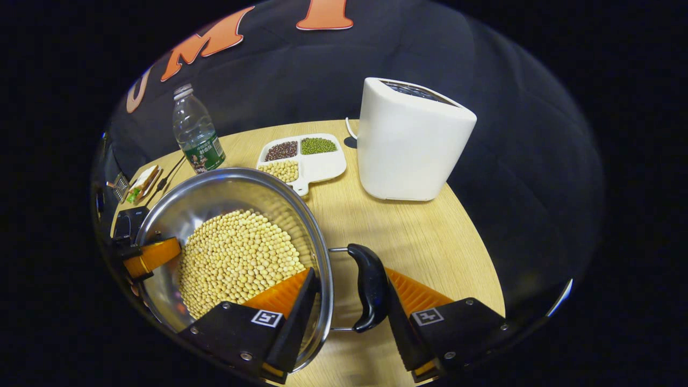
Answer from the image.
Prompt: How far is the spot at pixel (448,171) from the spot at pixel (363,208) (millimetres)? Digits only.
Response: 127

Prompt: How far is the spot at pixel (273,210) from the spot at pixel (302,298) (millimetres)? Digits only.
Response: 115

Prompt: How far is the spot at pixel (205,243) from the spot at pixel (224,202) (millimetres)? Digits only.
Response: 69

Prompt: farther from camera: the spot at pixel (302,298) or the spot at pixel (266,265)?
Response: spot at pixel (266,265)

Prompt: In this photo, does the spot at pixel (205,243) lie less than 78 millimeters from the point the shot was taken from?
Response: no

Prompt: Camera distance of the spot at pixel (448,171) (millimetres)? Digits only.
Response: 190

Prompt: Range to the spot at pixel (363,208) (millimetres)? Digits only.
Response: 231

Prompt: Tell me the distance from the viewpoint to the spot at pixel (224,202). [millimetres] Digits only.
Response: 185

